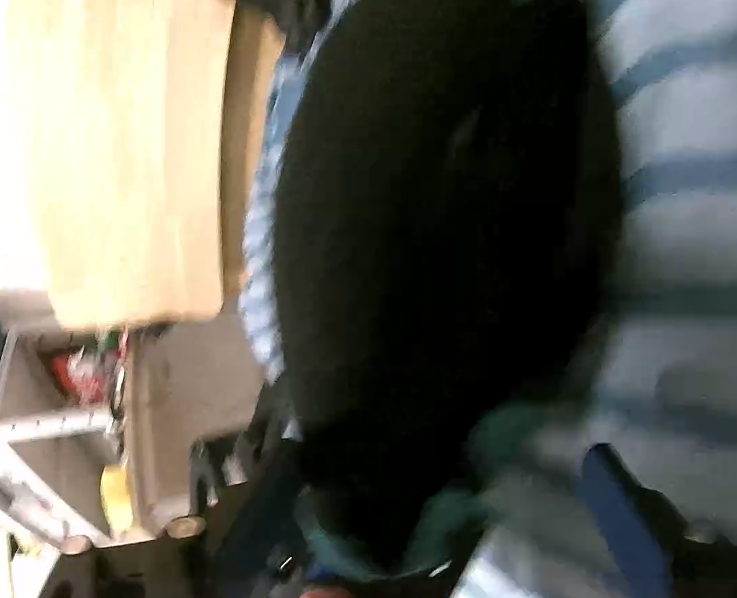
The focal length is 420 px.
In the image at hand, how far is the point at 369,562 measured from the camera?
0.430 ft

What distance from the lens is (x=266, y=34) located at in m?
0.455

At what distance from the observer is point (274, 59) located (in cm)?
48.3

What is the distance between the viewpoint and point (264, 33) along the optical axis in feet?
1.487

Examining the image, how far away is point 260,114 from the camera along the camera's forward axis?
1.735ft
